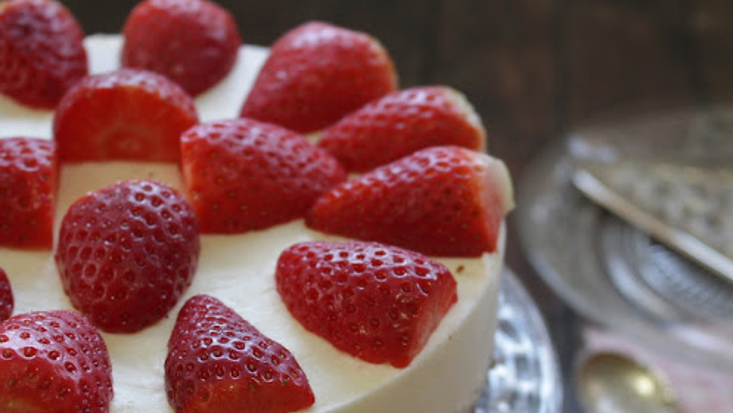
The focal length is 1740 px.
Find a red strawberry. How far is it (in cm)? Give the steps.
Position in the image: (422, 202)
Opposite edges: (308, 213), (511, 196)
Apparent size = √((511 − 308)² + (213 − 196)²) = 204 px
Actual size ≈ 4.9 cm
Depth = focal length × actual size ÷ apparent size = 1740 × 4.9 ÷ 204 = 41.8 cm
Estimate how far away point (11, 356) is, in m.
0.37
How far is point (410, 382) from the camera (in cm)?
40.6
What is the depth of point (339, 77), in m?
0.46
